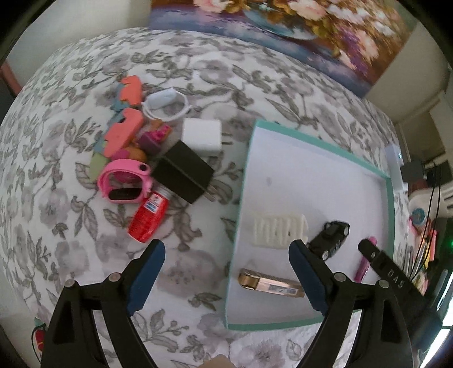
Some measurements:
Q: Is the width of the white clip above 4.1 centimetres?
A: No
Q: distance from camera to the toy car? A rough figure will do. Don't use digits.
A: Seventeen centimetres
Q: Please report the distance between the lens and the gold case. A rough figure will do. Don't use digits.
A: Fifteen centimetres
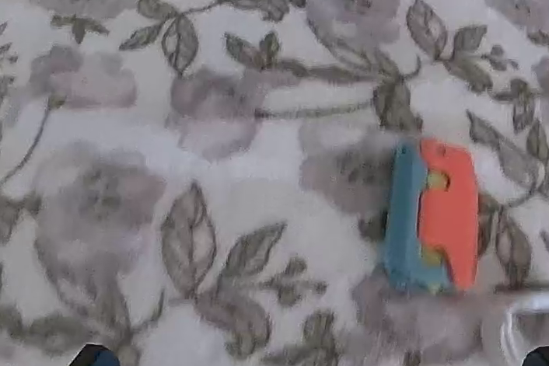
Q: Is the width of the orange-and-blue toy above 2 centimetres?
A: Yes
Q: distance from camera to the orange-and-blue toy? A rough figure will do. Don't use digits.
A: Twenty-one centimetres
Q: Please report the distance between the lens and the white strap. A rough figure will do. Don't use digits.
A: Twenty-two centimetres
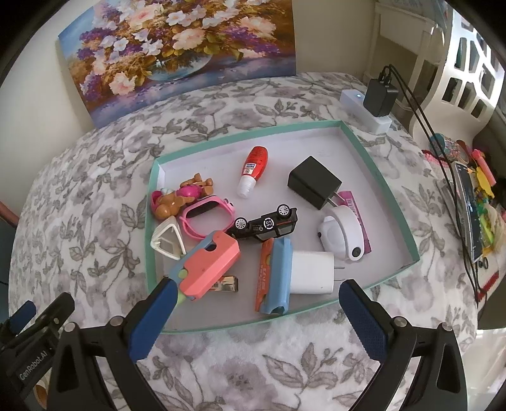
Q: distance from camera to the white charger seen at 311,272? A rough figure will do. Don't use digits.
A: Seventeen centimetres
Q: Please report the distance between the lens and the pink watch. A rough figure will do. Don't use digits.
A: Twenty-three centimetres
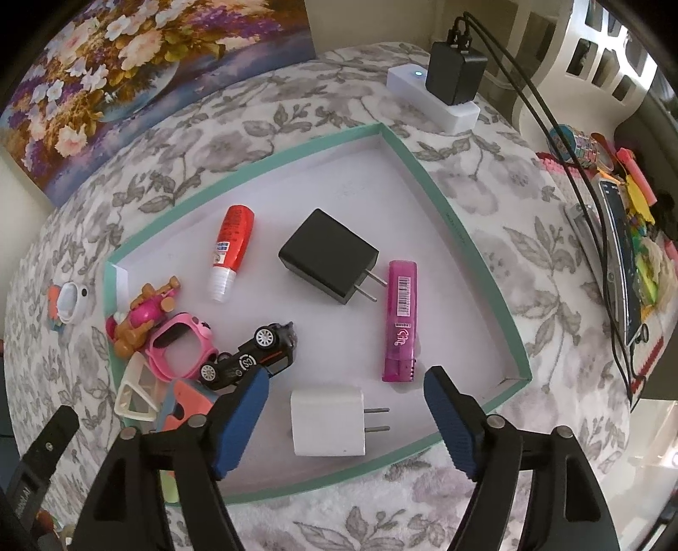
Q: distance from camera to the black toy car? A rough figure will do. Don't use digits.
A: Fourteen centimetres
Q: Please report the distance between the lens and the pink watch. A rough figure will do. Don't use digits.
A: Eighteen centimetres
